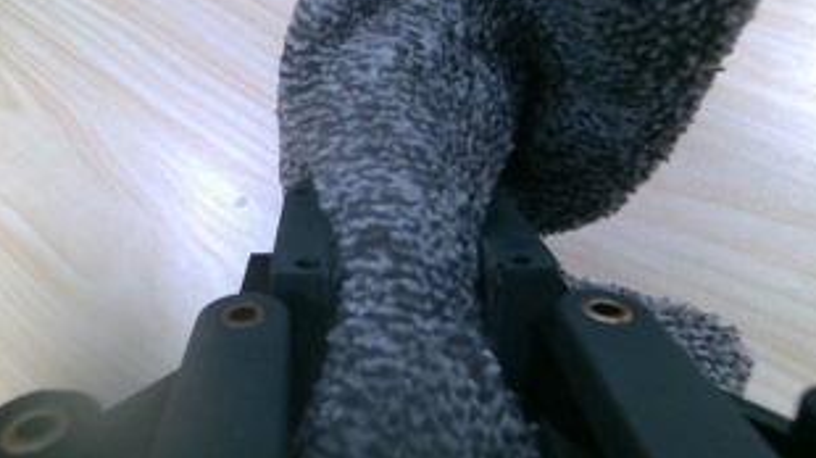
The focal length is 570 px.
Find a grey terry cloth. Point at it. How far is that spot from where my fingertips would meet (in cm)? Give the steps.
Where the fingertips would meet: pixel (384, 222), depth ≈ 11.2 cm
Grey terry cloth: pixel (527, 3), depth ≈ 8.6 cm
Forward = object depth − fingertip depth = 8.6 − 11.2 = -2.6 cm
Right of the fingertips ≈ 2.0 cm
Down from the fingertips ≈ -3.4 cm
Total distance = √(forward² + right² + down²) = √((-2.6)² + 2.0² + (-3.4)²) = 4.7 cm
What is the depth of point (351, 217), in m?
0.08
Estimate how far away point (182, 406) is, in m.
0.06
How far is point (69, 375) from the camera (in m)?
0.16
